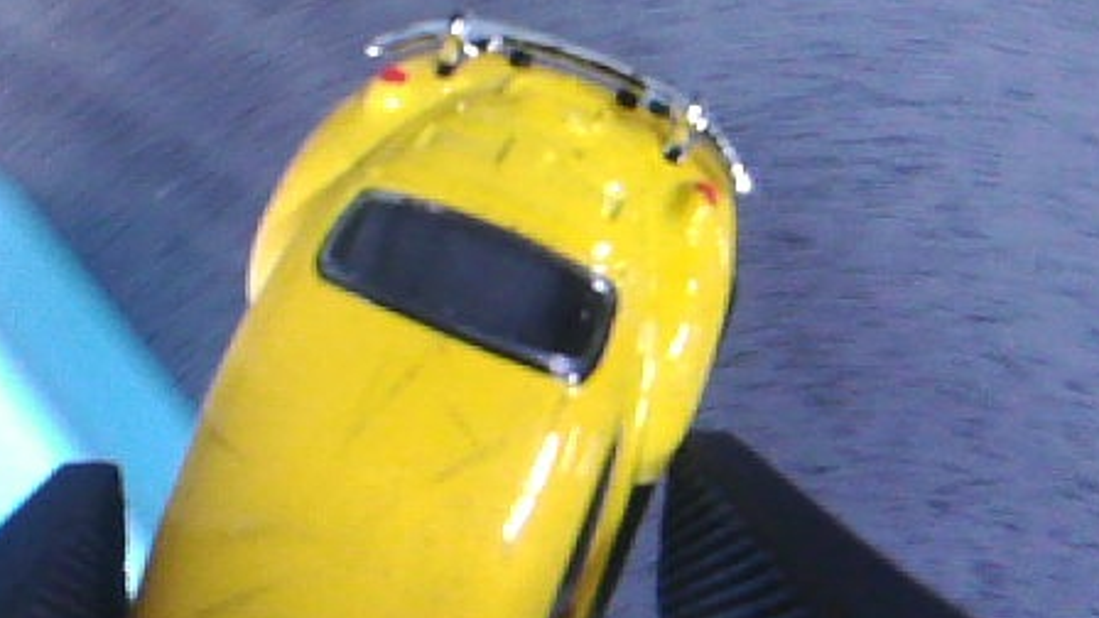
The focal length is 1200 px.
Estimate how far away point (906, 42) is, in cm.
30.8
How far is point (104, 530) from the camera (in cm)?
10.6
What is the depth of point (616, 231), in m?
0.10
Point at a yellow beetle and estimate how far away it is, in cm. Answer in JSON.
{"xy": [450, 405], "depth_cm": 9.8}
